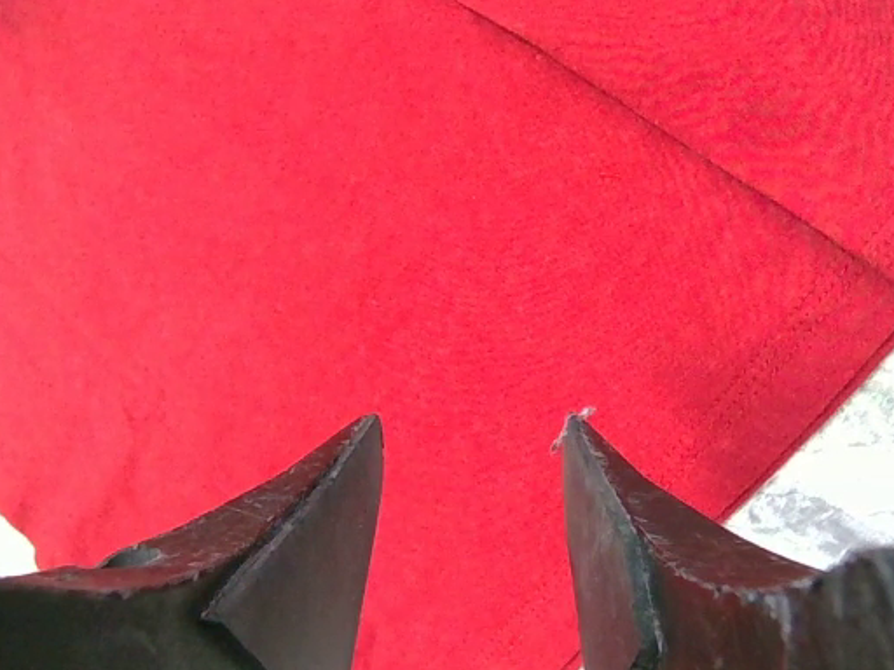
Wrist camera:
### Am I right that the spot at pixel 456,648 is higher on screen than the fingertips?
No

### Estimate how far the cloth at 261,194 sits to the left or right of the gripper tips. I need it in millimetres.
Left by 85 mm

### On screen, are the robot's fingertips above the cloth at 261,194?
No

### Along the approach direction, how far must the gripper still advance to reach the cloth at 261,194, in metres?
0.132 m

